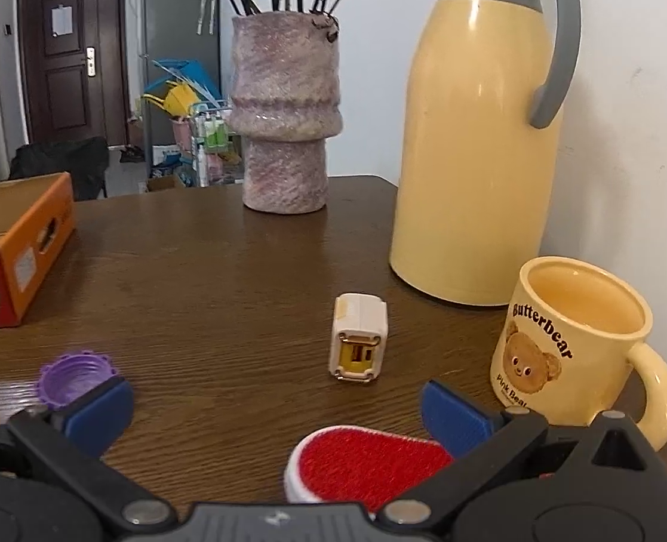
Input: Which is closest to the camera between the spot at pixel [529, 426] and the spot at pixel [61, 333]?
Output: spot at pixel [529, 426]
Input: Which is closest to the camera between the spot at pixel [283, 30] and the spot at pixel [98, 313]?
Output: spot at pixel [98, 313]
Input: Which is closest to the camera between the spot at pixel [197, 20] and the spot at pixel [182, 224]?
Output: spot at pixel [182, 224]
Input: In this photo, does the spot at pixel [285, 49] lie less than 100 centimeters from the point the shot was taken from? Return a boolean.
Output: True
Input: Between the spot at pixel [197, 20] and the spot at pixel [61, 333], how far is it in centimeters? Digits only.
Output: 287.6
Input: How far apart are the spot at pixel [98, 313] and the spot at pixel [182, 224] in real space, point to point in centimeters? Digits only.
Output: 19.4
